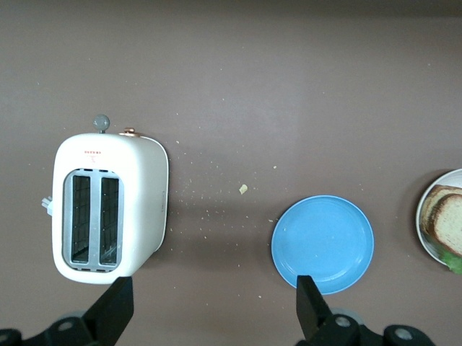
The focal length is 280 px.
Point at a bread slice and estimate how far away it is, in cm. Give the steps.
Position in the image: (445, 225)
Opposite edges: (444, 196), (444, 248)
Span in pixels = 248 - 196 = 52 px
Actual span: about 9.7 cm
Distance from the camera = focal length * actual span / span in pixels = 280 * 9.7 / 52 = 52.2 cm
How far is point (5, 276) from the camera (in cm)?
56.9
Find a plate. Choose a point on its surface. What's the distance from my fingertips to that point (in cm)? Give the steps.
Where the fingertips would meet: pixel (215, 281), depth: about 16.4 cm
Plate: pixel (323, 236), depth: about 55.3 cm
Ahead = object depth - fingertip depth = 55.3 - 16.4 = 38.9 cm
Right of the fingertips: about 18.8 cm
Down from the fingertips: about 5.7 cm
Straight-line distance = sqrt(ahead^2 + right^2 + down^2) = sqrt(38.9^2 + 18.8^2 + 5.7^2) = 43.6 cm
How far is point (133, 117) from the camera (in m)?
0.54
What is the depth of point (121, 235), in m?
0.40
